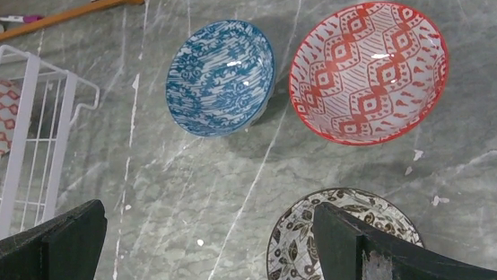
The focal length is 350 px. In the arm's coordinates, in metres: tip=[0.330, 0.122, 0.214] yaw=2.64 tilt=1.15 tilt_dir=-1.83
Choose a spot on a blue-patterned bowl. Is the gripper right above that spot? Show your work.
Blue-patterned bowl: pixel (220, 83)
Spot straight below the gripper: (324, 224)
Offset right in the picture ≈ -0.101 m
Offset up in the picture ≈ 0.155 m
Picture right, in the arm's axes = (cos(yaw), sin(yaw)) = (cos(2.64), sin(2.64)) = (-0.877, 0.481)
Picture up, in the arm's axes = (-sin(yaw), cos(yaw)) = (-0.481, -0.877)
Move = offset right × picture right + offset up × picture up = -0.101 × (-0.877, 0.481) + 0.155 × (-0.481, -0.877) = (0.014, -0.185) m
Goal = tip + move = (0.330, 0.122) + (0.014, -0.185) = (0.344, -0.063) m
Length of the move = √(0.014² + (-0.185)²) = 0.186 m
Lined up (within 0.02 m)? 0.186 ≥ 0.02, so no
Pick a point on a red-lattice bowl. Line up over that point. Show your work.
Red-lattice bowl: pixel (370, 69)
Spot straight below the gripper: (324, 224)
Offset right in the picture ≈ 0.053 m
Offset up in the picture ≈ 0.137 m
Picture right, in the arm's axes = (cos(yaw), sin(yaw)) = (cos(2.64), sin(2.64)) = (-0.877, 0.481)
Picture up, in the arm's axes = (-sin(yaw), cos(yaw)) = (-0.481, -0.877)
Move = offset right × picture right + offset up × picture up = 0.053 × (-0.877, 0.481) + 0.137 × (-0.481, -0.877) = (-0.112, -0.095) m
Goal = tip + move = (0.330, 0.122) + (-0.112, -0.095) = (0.218, 0.027) m
Length of the move = √((-0.112)² + (-0.095)²) = 0.147 m
Already lined up (within 0.02 m)? 0.147 ≥ 0.02, so no
